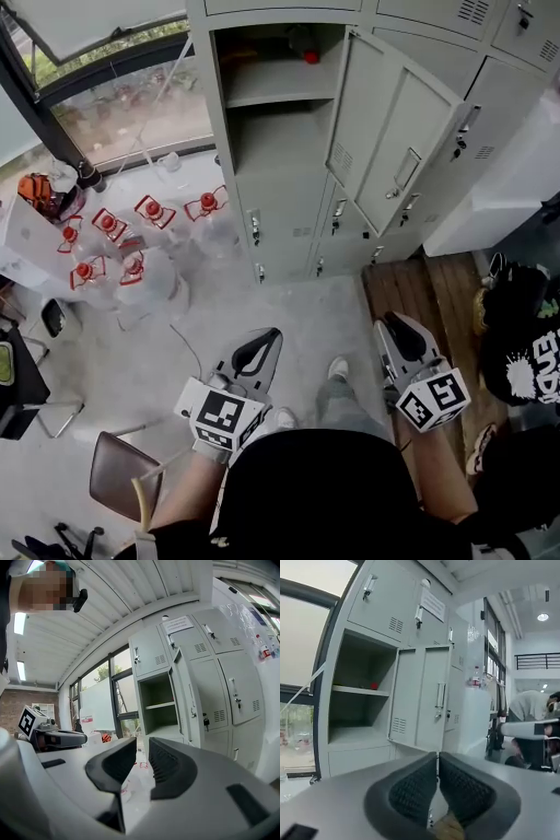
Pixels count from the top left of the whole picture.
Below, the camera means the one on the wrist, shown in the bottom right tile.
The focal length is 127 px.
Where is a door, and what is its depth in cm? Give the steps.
Pixel: (425, 695)
Opposite edges: (415, 747), (424, 647)
Apparent size = sqrt((424 - 415)^2 + (747 - 647)^2) = 100 px
Real size: about 40.5 cm
Depth = focal length * real size / apparent size = 127 * 40.5 / 100 = 51.4 cm
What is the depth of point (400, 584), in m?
0.535
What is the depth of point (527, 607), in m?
4.061
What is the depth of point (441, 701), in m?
0.462
